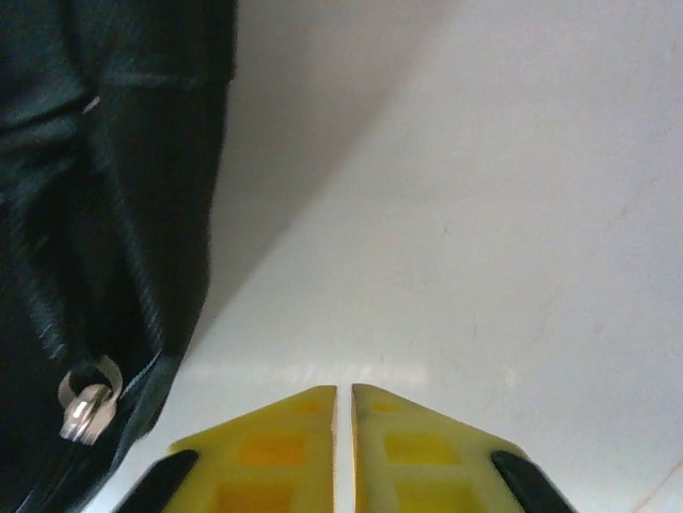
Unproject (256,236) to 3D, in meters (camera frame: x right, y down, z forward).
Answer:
(-0.028, -0.006, 0.144)

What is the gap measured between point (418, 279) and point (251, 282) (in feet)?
0.194

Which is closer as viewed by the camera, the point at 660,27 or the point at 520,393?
the point at 660,27

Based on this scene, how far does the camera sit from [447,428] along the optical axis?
72mm

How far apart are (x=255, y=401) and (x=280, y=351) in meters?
0.025

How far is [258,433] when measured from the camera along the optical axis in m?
0.072

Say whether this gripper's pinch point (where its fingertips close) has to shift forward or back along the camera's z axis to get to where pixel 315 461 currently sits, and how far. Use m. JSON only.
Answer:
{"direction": "back", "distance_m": 0.031}

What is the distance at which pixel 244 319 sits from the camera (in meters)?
0.153

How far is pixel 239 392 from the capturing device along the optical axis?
0.536 feet

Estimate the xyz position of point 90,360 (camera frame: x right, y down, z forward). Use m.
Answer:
(-0.081, 0.035, 0.136)

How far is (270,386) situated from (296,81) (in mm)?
110

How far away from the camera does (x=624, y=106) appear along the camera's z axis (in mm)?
125

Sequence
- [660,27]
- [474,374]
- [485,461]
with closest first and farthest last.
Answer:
1. [485,461]
2. [660,27]
3. [474,374]

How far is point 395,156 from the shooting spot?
5.25 inches

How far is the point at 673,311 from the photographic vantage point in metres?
0.142

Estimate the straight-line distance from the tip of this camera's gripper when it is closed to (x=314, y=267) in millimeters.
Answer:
61

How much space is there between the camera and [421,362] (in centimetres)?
15.4

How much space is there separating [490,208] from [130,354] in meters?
0.127

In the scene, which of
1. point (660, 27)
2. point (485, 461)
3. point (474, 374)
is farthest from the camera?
point (474, 374)

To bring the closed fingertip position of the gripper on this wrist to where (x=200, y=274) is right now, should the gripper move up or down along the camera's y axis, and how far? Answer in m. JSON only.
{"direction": "up", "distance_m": 0.028}

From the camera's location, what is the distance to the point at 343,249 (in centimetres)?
14.3

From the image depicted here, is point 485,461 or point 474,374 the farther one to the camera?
point 474,374

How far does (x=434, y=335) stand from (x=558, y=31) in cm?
10.3

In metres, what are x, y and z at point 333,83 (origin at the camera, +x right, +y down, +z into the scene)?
(-0.001, -0.052, 0.128)

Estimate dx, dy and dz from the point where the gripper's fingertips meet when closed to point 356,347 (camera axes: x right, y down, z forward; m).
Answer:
(0.005, 0.000, 0.060)

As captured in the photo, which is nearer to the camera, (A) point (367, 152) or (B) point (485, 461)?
(B) point (485, 461)

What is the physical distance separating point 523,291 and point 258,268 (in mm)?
92
